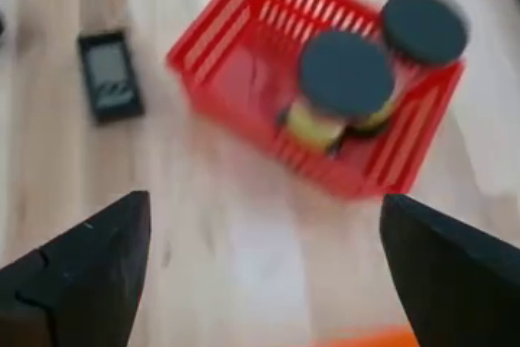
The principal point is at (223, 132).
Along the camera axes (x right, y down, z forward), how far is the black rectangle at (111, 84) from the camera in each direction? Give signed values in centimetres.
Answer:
(-7.3, -3.1, 30.8)
